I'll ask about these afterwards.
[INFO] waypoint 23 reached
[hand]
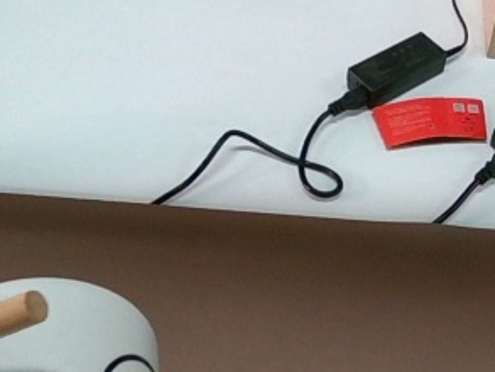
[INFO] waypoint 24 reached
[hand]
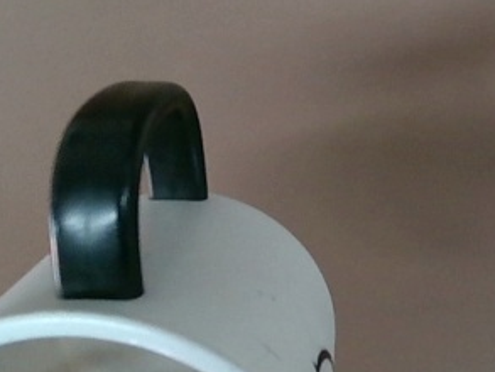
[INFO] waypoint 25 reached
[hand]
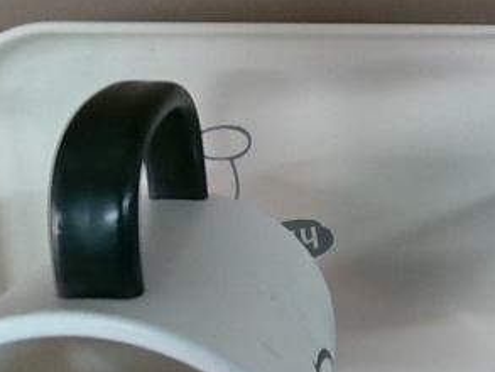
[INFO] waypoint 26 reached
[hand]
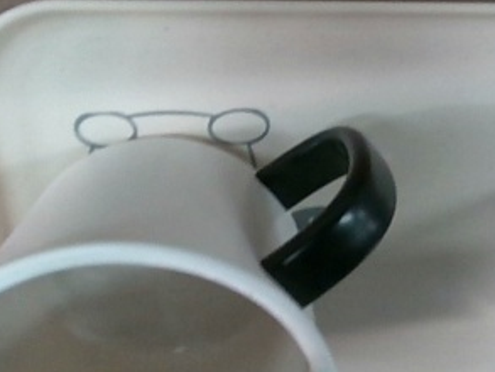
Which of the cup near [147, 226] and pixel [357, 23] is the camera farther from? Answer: Pixel [357, 23]
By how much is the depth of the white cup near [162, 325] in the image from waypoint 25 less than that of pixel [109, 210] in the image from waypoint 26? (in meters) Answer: 0.04 metres
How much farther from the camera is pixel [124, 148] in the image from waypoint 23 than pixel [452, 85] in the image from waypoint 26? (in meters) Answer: 0.48 metres
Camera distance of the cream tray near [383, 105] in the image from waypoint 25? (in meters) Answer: Approx. 0.22 metres
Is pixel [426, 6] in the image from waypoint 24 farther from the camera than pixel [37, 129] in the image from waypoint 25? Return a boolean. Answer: True
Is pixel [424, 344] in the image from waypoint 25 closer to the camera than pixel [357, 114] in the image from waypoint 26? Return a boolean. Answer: False
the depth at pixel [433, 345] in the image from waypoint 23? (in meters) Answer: Approx. 0.52 metres
